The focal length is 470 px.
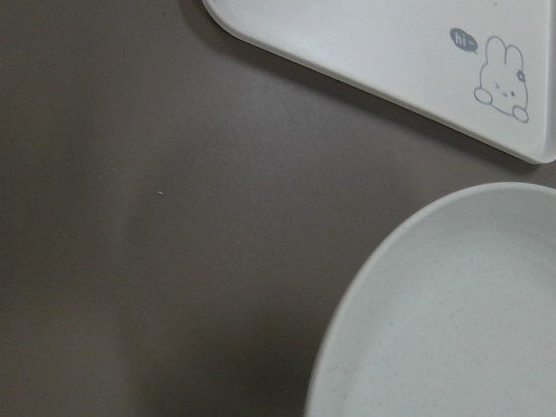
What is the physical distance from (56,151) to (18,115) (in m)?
0.023

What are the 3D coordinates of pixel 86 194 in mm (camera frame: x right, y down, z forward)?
(-91, -7, 220)

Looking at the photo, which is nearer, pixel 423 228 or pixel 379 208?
pixel 423 228

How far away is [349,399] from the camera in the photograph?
0.169m

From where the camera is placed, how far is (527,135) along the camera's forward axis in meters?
0.369

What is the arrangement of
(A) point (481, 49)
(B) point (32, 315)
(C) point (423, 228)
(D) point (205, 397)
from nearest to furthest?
(C) point (423, 228)
(B) point (32, 315)
(D) point (205, 397)
(A) point (481, 49)

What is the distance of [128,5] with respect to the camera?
243 millimetres

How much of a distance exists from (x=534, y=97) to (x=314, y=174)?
0.224 meters

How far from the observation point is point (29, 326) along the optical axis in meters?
0.201

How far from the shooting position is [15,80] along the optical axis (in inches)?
8.43

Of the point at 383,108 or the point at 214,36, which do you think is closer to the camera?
the point at 214,36

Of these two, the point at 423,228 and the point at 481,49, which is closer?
the point at 423,228

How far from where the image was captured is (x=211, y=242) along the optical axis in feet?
0.799

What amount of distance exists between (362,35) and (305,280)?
167 millimetres

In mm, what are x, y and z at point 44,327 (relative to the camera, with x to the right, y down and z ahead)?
(-103, 53, 204)

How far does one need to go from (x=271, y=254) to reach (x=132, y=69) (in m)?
0.122

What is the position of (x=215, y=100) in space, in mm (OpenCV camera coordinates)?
(-34, -60, 257)

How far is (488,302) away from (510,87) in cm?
24.0

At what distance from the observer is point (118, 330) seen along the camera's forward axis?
0.217m

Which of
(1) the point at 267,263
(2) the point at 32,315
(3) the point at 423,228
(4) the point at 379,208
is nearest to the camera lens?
(3) the point at 423,228

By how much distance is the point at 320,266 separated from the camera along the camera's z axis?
0.885ft

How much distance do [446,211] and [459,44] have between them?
0.732 ft

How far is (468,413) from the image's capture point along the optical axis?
0.185 m
